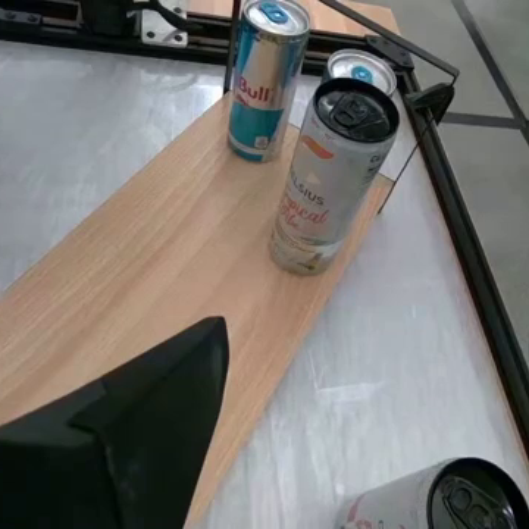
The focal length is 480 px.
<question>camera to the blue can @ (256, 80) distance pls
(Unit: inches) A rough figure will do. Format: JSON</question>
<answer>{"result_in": 14}</answer>
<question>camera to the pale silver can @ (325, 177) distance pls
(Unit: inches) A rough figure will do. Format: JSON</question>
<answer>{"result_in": 12}</answer>
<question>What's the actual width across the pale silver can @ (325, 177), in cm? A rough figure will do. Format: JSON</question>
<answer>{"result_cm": 5}</answer>
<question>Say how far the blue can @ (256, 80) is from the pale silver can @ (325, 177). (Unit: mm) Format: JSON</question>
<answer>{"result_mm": 119}</answer>
